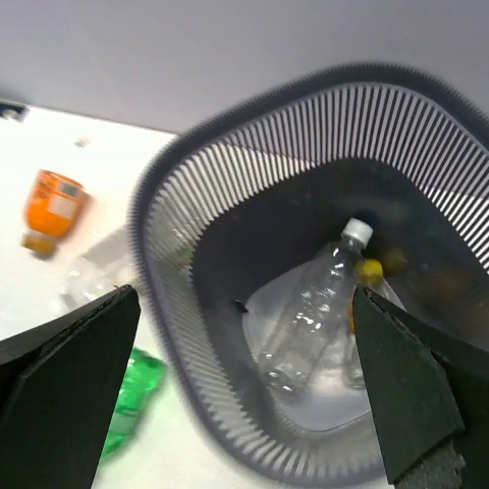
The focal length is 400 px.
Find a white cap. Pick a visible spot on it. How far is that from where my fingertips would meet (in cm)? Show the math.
Where the fingertips would meet: at (245, 295), depth ≈ 14.9 cm
White cap: at (358, 229), depth ≈ 44.4 cm
Forward = object depth - fingertip depth = 44.4 - 14.9 = 29.5 cm
Right of the fingertips ≈ 11.3 cm
Down from the fingertips ≈ -4.0 cm
Straight-line distance = √(forward² + right² + down²) = √(29.5² + 11.3² + (-4.0)²) = 31.8 cm
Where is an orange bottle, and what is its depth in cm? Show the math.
Pixel: (56, 199)
Opposite edges: (36, 252), (65, 177)
Span in the image = √((65 - 36)² + (252 - 177)²) = 80 px
True span ≈ 11.9 cm
Distance from the camera = focal length · true span / span in the image = 400 · 11.9 / 80 = 59.5 cm
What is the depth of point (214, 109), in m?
0.584
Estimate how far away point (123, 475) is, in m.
0.470
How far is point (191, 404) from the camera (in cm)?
21.4
